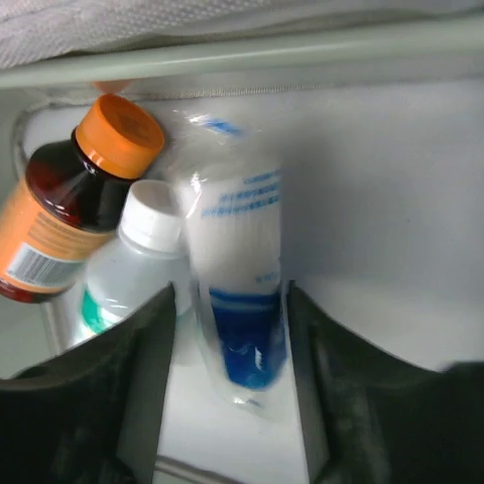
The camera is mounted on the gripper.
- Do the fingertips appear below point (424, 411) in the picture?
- No.
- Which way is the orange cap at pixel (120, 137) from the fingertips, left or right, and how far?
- Roughly 3.8 cm to the left for the orange cap at pixel (120, 137).
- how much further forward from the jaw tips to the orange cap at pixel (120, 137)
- 3.5 cm more.
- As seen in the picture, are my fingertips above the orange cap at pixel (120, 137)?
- No.
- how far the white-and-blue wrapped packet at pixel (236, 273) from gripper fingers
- Around 3.0 cm, I'd say.
